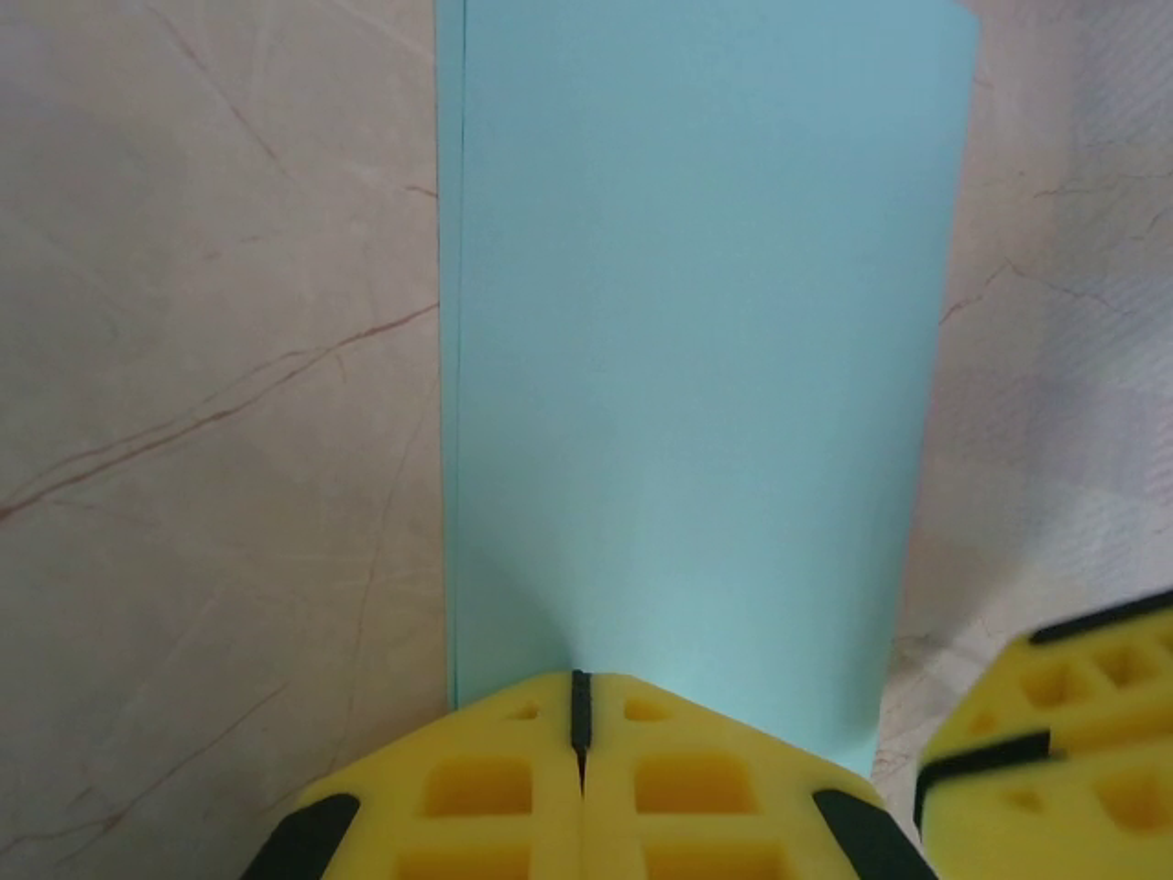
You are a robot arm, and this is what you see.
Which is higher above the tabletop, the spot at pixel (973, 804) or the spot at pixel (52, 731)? spot at pixel (973, 804)
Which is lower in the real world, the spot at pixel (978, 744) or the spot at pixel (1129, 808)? spot at pixel (978, 744)
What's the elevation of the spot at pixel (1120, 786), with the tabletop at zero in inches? 1.8
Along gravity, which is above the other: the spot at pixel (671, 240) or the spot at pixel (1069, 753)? spot at pixel (1069, 753)
